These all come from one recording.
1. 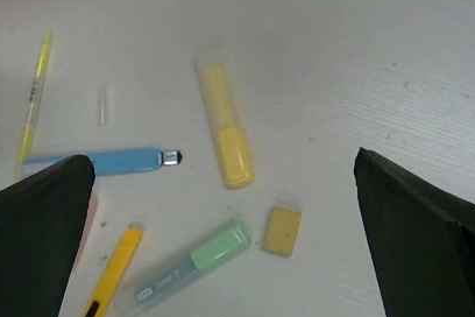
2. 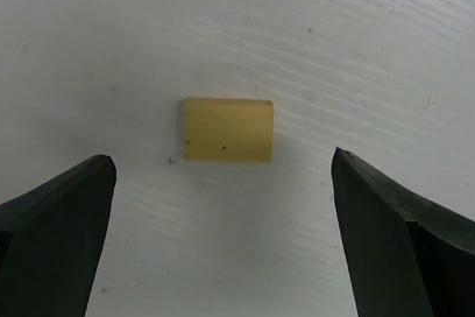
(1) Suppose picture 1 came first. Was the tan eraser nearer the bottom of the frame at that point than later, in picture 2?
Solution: yes
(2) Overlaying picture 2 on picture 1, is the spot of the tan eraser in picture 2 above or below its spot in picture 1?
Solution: above
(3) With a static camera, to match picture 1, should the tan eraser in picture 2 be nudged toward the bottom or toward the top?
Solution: toward the bottom
